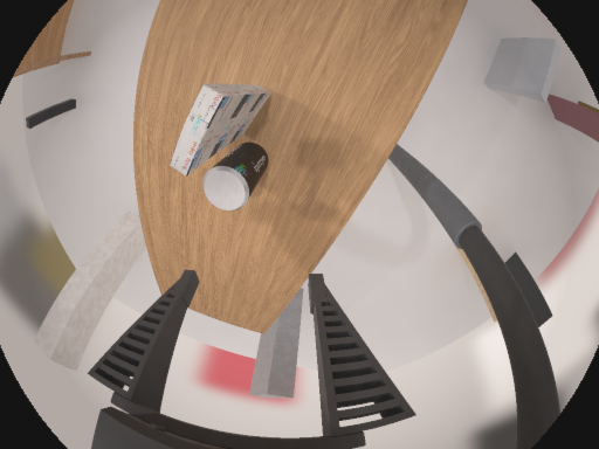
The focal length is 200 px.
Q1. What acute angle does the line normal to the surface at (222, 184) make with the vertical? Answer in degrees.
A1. 0 deg.

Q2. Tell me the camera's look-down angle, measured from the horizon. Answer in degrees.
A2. 52 deg.

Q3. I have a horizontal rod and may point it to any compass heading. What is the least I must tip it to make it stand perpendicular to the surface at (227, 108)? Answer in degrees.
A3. 0 deg.

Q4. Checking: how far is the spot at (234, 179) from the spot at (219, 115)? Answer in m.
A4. 0.094 metres.

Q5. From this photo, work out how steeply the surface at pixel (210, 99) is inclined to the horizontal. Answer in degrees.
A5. 0 deg.

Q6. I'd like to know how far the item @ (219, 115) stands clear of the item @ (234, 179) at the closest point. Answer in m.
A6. 0.014 metres.

